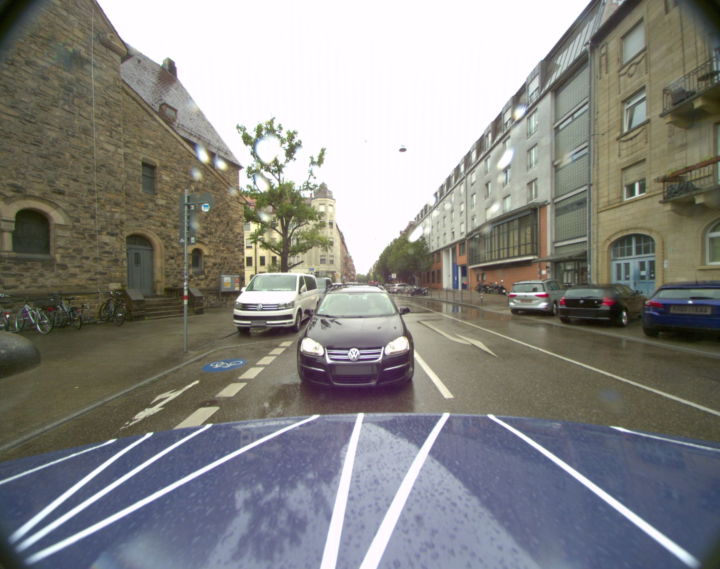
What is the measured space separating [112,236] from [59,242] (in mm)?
1405

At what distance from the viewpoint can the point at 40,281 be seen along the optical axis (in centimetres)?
810

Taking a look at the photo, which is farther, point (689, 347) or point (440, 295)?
point (440, 295)

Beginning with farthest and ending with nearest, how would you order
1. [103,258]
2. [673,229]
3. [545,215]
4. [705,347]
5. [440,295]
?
[440,295]
[545,215]
[673,229]
[103,258]
[705,347]

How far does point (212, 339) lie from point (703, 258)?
731 inches

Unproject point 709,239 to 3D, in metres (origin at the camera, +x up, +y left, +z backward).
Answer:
(1.93, -13.95, -10.15)

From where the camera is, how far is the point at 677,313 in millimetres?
5952

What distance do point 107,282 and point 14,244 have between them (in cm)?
239

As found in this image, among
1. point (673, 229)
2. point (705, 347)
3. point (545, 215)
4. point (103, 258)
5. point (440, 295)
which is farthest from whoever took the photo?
point (440, 295)

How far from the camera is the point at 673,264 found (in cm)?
1113

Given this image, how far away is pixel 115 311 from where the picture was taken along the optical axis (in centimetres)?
891

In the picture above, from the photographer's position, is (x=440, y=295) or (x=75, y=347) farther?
(x=440, y=295)

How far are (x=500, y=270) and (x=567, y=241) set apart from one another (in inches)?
328

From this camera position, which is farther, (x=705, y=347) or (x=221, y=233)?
(x=221, y=233)

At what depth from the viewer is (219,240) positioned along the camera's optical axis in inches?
583

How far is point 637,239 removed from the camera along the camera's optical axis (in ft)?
43.6

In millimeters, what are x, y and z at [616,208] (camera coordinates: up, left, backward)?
(4318, -14022, -13913)

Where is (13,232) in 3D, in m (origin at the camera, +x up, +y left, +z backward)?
(1.70, 10.71, -7.78)

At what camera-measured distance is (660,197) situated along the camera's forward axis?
39.1 feet

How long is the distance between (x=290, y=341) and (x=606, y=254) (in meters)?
18.1

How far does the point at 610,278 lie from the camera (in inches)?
570

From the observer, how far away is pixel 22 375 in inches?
171

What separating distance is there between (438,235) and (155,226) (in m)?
42.4
